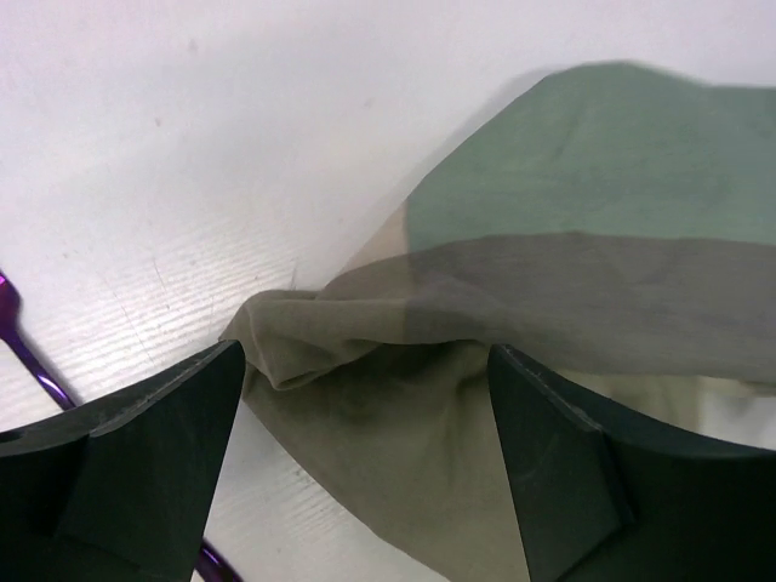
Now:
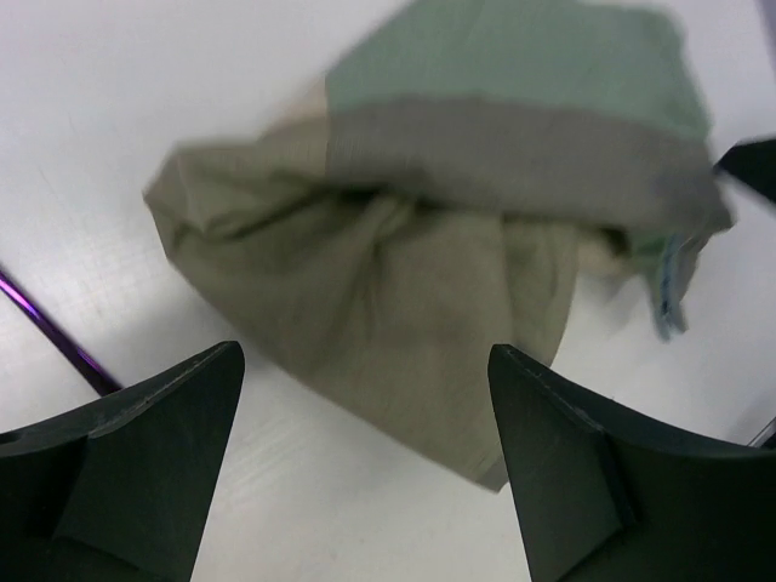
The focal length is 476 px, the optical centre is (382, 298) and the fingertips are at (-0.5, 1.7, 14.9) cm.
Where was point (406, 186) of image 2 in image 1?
[494, 341]
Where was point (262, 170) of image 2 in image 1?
[334, 335]
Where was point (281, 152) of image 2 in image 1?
[354, 315]
